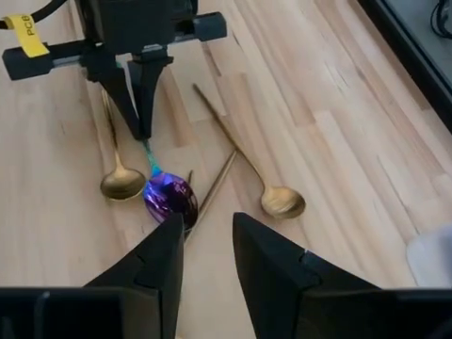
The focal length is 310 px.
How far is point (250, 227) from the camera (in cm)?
9.3
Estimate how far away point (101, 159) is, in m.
0.286
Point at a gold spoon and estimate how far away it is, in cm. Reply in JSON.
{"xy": [282, 201], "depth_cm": 28.0}
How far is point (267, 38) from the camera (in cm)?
37.7
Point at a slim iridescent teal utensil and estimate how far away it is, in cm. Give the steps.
Position in the image: (169, 198)
Endpoints: (146, 204), (176, 176)
Size in the image = √((176 − 146)² + (204 − 176)²) = 41 px
Actual size ≈ 3.5 cm
Distance from the camera = focal length × actual size / size in the image = 310 × 3.5 / 41 = 26.5 cm
